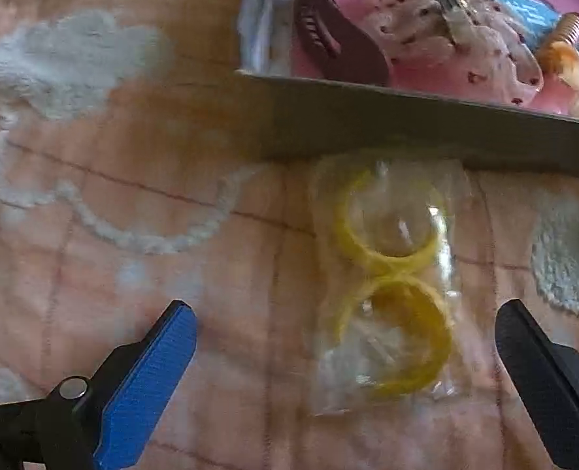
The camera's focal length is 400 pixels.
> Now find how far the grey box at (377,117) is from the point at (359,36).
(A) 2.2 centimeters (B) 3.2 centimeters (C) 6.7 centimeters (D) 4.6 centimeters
(D) 4.6 centimeters
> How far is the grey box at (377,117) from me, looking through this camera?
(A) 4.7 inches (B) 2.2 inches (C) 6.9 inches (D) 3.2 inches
(A) 4.7 inches
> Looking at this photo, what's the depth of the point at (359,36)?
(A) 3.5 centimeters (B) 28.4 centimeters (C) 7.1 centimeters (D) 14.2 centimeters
(D) 14.2 centimeters
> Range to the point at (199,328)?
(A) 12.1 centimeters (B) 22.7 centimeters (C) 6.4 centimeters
(A) 12.1 centimeters
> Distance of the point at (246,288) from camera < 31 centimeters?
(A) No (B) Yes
(B) Yes
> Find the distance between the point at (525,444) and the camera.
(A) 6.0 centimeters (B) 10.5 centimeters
(B) 10.5 centimeters
